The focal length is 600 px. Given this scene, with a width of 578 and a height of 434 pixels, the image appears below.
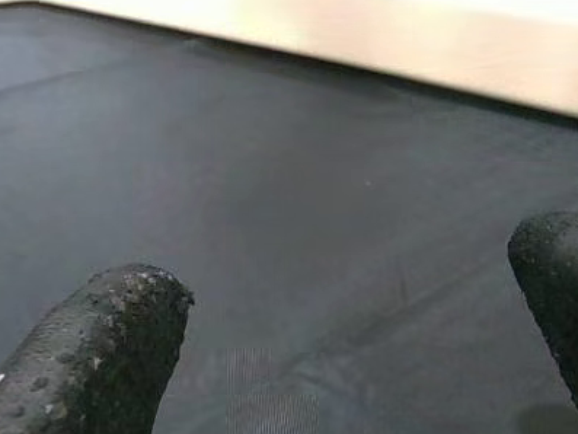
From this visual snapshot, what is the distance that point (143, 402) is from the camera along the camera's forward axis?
8.4 cm

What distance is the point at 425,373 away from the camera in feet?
0.508

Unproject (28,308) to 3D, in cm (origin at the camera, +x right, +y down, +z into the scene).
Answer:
(-7.8, 2.7, 18.0)

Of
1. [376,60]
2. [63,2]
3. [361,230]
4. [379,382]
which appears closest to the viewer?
[379,382]

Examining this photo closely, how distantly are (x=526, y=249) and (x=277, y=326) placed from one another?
0.089m

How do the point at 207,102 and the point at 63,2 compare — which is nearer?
the point at 207,102

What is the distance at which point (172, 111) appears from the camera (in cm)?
26.8

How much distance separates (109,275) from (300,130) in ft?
0.555

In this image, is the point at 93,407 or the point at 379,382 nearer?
the point at 93,407

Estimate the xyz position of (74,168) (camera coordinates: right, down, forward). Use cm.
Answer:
(-8.5, -1.9, 23.8)

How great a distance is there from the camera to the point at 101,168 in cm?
23.7

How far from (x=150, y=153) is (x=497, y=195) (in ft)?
0.449

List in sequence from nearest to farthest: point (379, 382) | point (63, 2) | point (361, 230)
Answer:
point (379, 382) < point (361, 230) < point (63, 2)

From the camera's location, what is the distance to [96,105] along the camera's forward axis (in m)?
0.275

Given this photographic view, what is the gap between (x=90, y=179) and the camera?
231mm

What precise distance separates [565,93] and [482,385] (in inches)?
5.51

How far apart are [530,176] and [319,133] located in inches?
3.41

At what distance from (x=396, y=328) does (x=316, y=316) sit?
23 millimetres

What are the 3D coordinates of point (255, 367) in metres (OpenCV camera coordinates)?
(-0.009, 0.041, 0.159)

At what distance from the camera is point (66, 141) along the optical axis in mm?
253

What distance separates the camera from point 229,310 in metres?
0.175

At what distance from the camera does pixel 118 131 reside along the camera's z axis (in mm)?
257

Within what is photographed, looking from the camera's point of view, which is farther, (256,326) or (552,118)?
(552,118)
